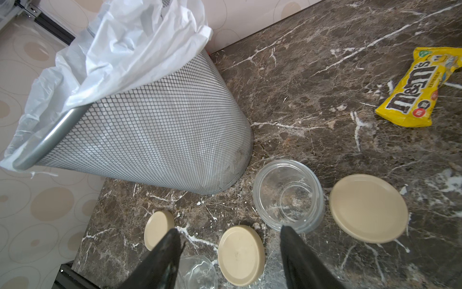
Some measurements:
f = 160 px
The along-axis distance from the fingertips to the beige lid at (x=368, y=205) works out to 4 inches.
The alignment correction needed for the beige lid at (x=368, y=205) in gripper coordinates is 7 inches to the right and 3 inches down.
